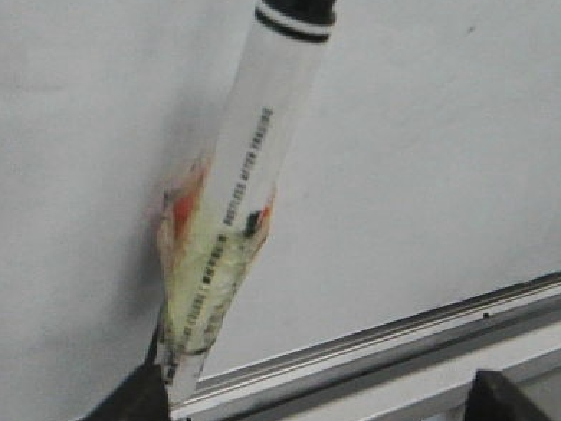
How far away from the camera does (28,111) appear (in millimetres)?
147

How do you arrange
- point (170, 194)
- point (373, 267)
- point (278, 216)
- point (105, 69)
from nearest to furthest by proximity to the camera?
point (105, 69), point (170, 194), point (278, 216), point (373, 267)

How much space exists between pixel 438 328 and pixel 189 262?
14.1 centimetres

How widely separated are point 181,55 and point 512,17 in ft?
0.304

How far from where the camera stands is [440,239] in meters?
0.240

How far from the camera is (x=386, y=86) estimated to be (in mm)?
185

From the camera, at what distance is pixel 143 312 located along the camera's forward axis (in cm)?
19.8

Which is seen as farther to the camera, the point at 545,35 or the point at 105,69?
the point at 545,35

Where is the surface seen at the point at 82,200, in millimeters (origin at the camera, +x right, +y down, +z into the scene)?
(-45, -2, 166)

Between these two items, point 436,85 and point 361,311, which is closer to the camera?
point 436,85

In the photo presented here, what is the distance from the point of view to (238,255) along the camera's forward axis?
0.528 ft

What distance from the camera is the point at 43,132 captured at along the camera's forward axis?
0.152m

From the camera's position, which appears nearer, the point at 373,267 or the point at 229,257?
the point at 229,257

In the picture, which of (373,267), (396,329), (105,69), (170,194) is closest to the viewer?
(105,69)

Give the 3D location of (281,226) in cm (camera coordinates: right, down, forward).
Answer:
(0.0, 0.4, 20.0)

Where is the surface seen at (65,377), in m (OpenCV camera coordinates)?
(-0.059, 0.046, 0.201)

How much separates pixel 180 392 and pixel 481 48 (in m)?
0.122

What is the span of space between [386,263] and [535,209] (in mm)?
64

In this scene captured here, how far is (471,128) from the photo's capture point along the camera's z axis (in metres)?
0.210

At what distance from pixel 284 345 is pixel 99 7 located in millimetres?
134

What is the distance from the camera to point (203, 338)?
6.83 inches

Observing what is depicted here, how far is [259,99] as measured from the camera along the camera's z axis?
5.58 inches

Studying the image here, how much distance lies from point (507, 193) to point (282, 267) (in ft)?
0.280
